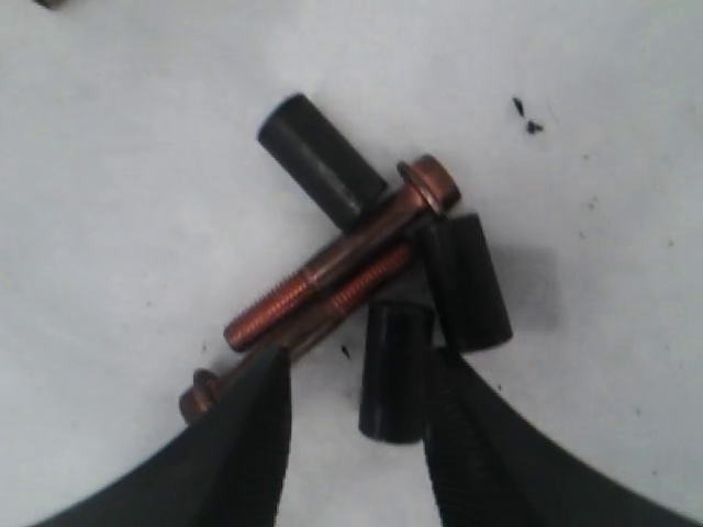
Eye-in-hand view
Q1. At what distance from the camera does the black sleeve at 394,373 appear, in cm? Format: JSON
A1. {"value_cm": 14.0}

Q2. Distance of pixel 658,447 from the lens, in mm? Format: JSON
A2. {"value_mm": 156}

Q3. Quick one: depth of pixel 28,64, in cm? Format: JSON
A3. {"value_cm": 15.2}

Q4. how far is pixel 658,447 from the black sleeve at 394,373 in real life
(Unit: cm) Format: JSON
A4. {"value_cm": 8.2}

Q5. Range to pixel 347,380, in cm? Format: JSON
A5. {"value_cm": 15.4}

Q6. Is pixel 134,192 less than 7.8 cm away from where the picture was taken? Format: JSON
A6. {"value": false}

